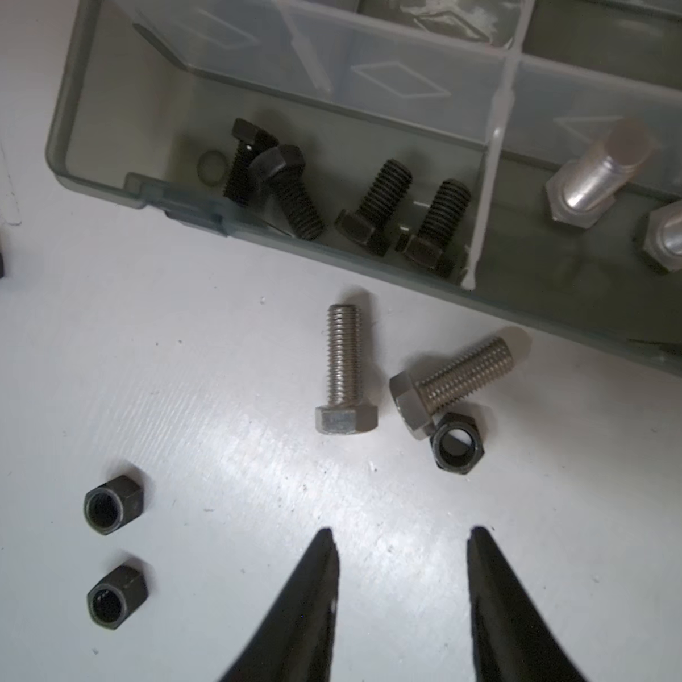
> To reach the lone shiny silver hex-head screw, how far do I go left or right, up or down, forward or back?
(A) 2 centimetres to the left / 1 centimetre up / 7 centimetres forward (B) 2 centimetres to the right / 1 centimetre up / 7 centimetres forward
(A)
